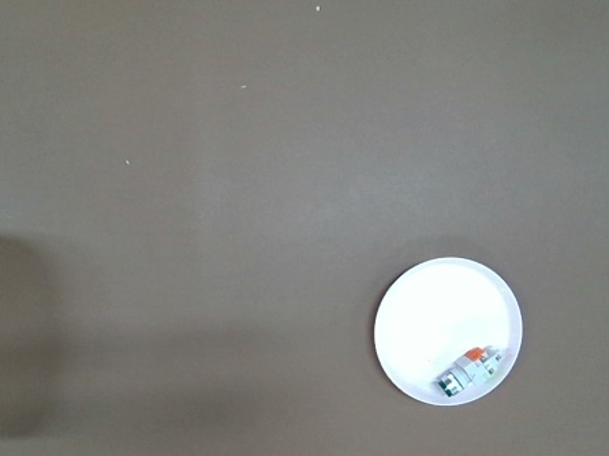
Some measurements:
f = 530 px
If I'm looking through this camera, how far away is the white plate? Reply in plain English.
66 centimetres from the camera.
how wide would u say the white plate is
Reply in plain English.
Close to 18 centimetres.
